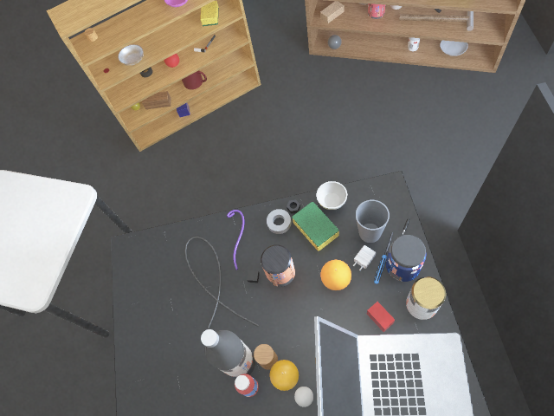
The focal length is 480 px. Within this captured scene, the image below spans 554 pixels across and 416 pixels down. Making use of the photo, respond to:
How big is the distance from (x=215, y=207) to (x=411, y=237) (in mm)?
1088

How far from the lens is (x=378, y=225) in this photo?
1.24m

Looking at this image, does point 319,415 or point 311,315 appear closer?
point 319,415

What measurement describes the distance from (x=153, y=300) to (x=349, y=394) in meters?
0.55

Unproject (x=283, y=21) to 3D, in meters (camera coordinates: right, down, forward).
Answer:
(0.033, -0.962, 2.467)

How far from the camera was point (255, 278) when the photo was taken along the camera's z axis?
1217 mm

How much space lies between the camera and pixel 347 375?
1.02m

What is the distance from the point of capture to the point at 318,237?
1.23m

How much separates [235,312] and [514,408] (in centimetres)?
103.8

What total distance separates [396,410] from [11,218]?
1323 mm

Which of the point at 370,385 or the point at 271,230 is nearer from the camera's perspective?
the point at 370,385

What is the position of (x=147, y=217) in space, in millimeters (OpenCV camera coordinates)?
(-555, 43, 2052)

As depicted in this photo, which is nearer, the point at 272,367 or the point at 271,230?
the point at 272,367

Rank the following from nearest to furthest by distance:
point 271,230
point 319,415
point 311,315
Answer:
point 319,415 → point 311,315 → point 271,230

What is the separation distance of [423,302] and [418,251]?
118 millimetres

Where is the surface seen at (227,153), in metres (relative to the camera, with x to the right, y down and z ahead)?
(-0.223, -0.243, 2.148)

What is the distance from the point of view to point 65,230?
5.047 feet

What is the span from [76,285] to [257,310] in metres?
1.08

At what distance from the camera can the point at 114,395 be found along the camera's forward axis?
174.2 centimetres

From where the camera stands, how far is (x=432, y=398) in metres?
1.05

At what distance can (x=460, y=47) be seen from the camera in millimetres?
2229

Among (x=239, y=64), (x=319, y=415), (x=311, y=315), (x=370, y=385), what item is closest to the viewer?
(x=319, y=415)

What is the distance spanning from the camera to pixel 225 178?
6.865ft
